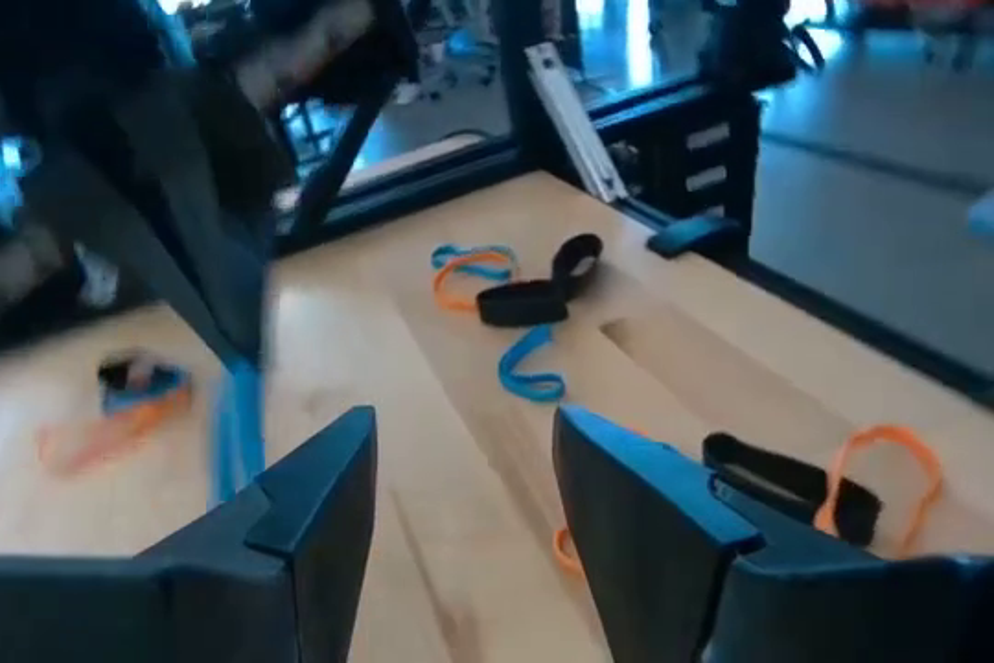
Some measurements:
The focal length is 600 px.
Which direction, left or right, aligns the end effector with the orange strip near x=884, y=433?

right

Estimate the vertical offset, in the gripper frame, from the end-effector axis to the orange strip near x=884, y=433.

down by 0.055 meters

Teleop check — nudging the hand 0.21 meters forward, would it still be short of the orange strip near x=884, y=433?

no

